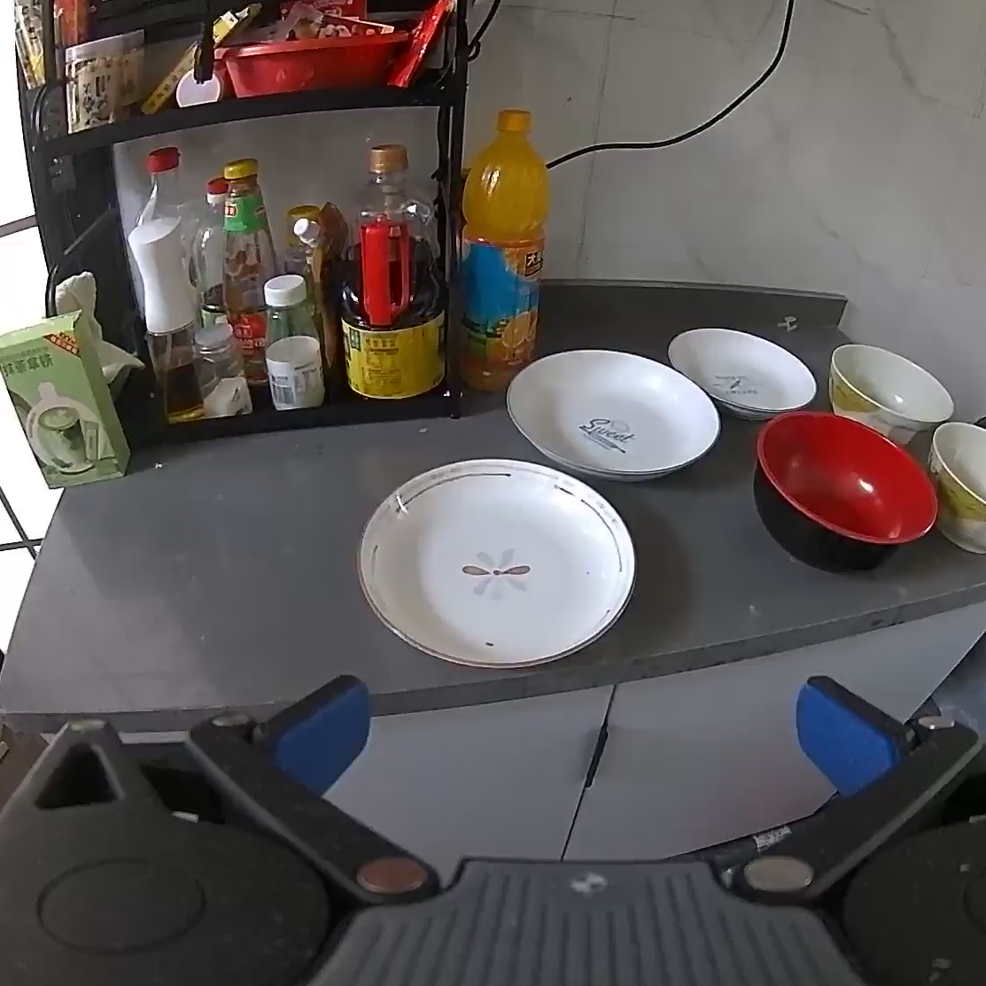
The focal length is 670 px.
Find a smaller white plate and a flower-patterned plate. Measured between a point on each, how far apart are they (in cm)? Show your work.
Smaller white plate: pixel (741, 373), depth ≈ 75.6 cm
Flower-patterned plate: pixel (498, 563), depth ≈ 49.6 cm
Offset in the image plane ≈ 32.2 cm
Depth offset = 75.6 − 49.6 = 26.0 cm
Straight-line distance = √(offset in the image plane² + depth offset²) = √(32.2² + 26.0²) = 41.4 cm
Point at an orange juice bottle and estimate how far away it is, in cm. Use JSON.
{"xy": [505, 253], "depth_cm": 56.7}
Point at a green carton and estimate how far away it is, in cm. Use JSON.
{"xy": [62, 399], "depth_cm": 44.8}
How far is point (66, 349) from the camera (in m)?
0.423
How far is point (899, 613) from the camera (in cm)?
54.9
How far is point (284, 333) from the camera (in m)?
0.561
